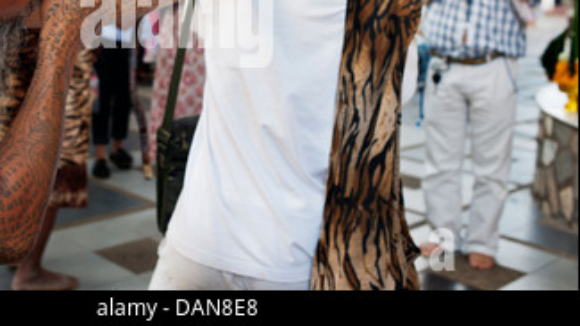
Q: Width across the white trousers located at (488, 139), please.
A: Approx. 31.1 centimetres
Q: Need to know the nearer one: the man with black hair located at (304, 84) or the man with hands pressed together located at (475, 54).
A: The man with black hair
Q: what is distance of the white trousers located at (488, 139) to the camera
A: Approx. 376.2 centimetres
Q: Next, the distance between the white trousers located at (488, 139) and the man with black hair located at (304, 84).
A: Approx. 191.1 centimetres
